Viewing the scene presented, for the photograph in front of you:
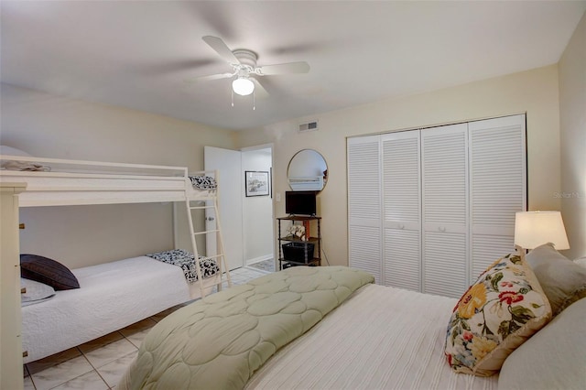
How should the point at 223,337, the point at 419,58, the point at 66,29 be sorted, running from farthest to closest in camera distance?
the point at 419,58 → the point at 66,29 → the point at 223,337

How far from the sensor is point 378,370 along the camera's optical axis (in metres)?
0.98

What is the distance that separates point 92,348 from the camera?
2238mm

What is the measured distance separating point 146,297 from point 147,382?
1.59 meters

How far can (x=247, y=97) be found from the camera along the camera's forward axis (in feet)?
9.67

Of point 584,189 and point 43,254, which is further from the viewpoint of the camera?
point 43,254

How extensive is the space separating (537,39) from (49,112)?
4.44m

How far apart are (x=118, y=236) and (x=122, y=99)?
164 cm

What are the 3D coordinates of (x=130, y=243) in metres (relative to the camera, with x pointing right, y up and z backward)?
(-2.08, -0.63, -3.31)

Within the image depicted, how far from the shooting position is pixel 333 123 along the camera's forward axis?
3.55 meters

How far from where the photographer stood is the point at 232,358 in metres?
0.98

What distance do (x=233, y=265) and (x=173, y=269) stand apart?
5.88ft

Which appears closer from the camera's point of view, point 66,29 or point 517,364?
point 517,364

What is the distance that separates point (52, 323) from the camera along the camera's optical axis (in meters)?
1.90

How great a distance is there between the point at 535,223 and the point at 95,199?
138 inches

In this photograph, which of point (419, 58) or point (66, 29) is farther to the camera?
point (419, 58)

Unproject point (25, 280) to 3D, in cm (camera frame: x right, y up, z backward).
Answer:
(-201, -64, -194)

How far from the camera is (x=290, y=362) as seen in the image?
104 centimetres

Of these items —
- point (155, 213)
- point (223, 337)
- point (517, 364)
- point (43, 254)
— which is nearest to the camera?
point (517, 364)

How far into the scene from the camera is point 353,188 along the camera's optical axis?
3400 mm

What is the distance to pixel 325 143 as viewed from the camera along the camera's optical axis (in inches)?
143

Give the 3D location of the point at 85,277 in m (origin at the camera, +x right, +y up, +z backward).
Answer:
(-1.97, -0.79, -2.45)

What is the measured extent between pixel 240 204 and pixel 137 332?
246 centimetres
